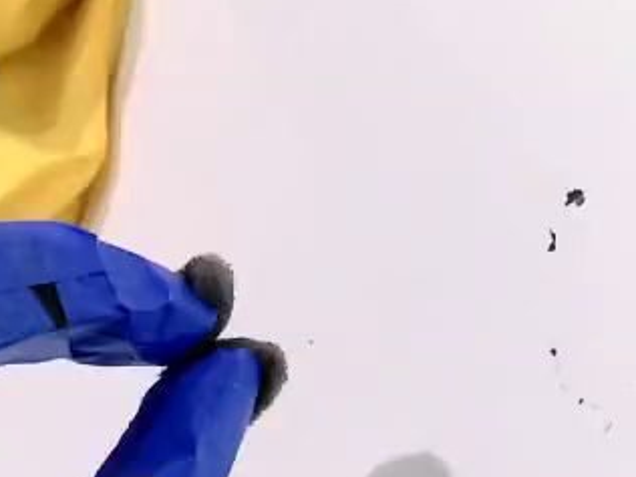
Of point <256, 23> and point <415, 204>, which is a longer way from the camera? That's point <256, 23>.
Identify whichever of point <600, 39> and point <451, 91> lies farther from the camera. Point <451, 91>, it's more distant.
Give me the range from the camera to point <83, 208>. I'd say 314 mm.
Estimate, in the real 3D scene, the distance from point <451, 91> to point <83, 208>. Estimated: 170 mm.
